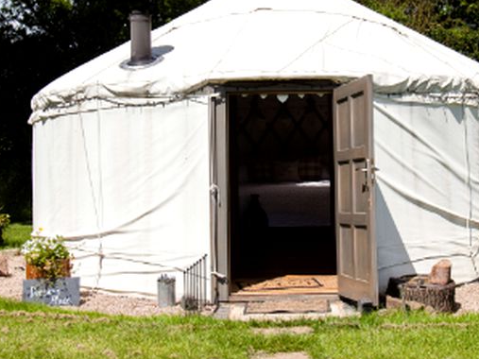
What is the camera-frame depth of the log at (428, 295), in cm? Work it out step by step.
Edges: (399, 290), (455, 299)
Actual span parallel to the image plane ≈ 39.1 cm
Span in the image = √((455 − 399)² + (299 − 290)²) = 57 px
Focal length ≈ 870 px
Distance from the camera = focal length × actual span / span in the image = 870 × 39.1 / 57 = 596.8 cm
